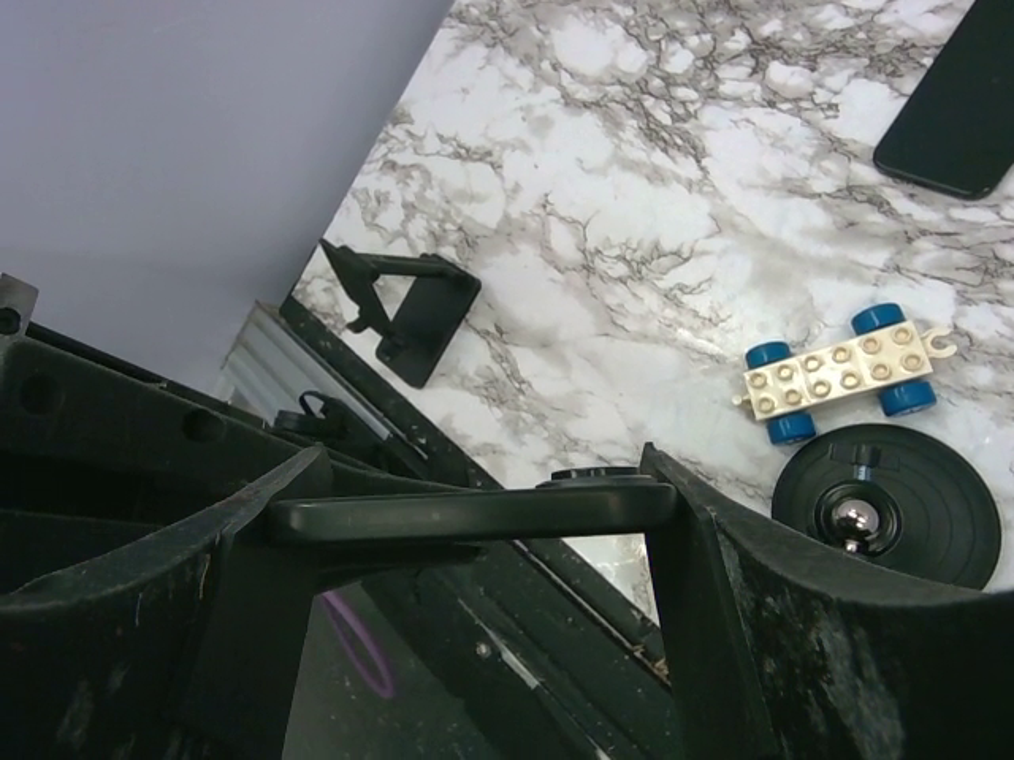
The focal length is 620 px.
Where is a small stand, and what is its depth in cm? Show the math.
Location: (434, 307)
Opposite edges: (329, 263), (452, 336)
Size in the image = sqrt((452 - 329)**2 + (336 - 263)**2) = 143 px
Physical size ~ 12.1 cm
Distance = focal length * physical size / size in the image = 620 * 12.1 / 143 = 52.5 cm
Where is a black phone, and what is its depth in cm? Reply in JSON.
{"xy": [948, 143], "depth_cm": 36.8}
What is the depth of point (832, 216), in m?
0.402
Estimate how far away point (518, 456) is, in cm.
49.4
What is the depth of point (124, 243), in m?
0.597
